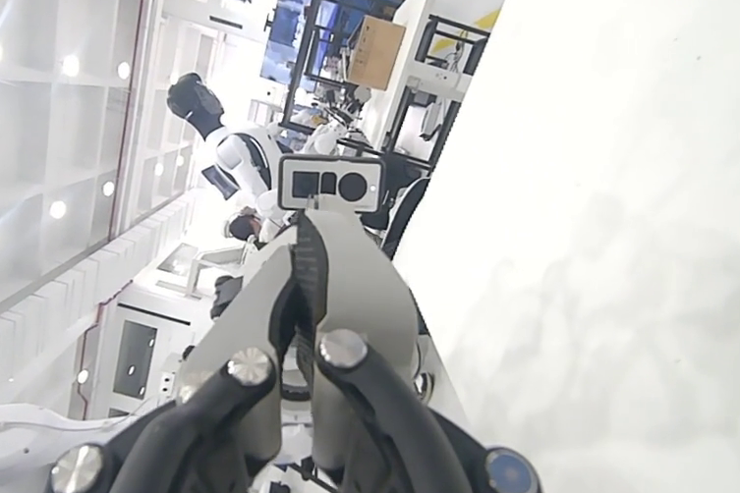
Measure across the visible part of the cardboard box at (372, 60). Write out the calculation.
Actual size ≈ 22.4 cm
Opposite edges: (366, 85), (384, 21)
Size in the image = √((384 − 366)² + (85 − 21)²) = 66 px
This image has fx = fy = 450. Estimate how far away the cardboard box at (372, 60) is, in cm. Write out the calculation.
Depth = focal length × actual size ÷ size in the image = 450 × 22.4 ÷ 66 = 152.7 cm
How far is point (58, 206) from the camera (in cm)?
466.8
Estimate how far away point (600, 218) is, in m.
0.27
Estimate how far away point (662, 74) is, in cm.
25.4
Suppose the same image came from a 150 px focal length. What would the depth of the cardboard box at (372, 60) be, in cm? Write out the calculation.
Depth = focal length × actual size ÷ size in the image = 150 × 22.4 ÷ 66 = 50.9 cm
